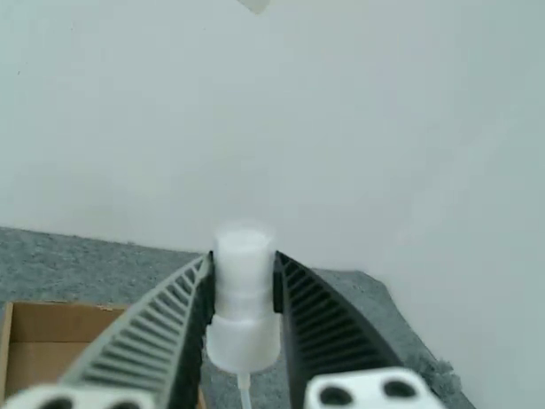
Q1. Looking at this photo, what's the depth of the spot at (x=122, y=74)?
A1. Looking through the camera, the spot at (x=122, y=74) is about 43.6 cm away.

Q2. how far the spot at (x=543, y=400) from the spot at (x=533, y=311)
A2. The spot at (x=533, y=311) lies at a distance from the spot at (x=543, y=400) of about 13.6 cm.

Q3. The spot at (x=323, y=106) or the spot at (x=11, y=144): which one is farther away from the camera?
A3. Between the spot at (x=323, y=106) and the spot at (x=11, y=144), the object deeper in the scene is the spot at (x=323, y=106).

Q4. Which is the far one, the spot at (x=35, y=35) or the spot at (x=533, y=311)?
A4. As for the spot at (x=35, y=35) and the spot at (x=533, y=311), the farther away is the spot at (x=533, y=311).

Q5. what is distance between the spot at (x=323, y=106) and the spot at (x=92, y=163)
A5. As the crow flies, the spot at (x=323, y=106) to the spot at (x=92, y=163) is 31.3 cm.

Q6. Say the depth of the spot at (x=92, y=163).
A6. The spot at (x=92, y=163) lies at roughly 47.9 cm from the camera.

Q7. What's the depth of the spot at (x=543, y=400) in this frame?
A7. The depth of the spot at (x=543, y=400) is 61.9 cm.

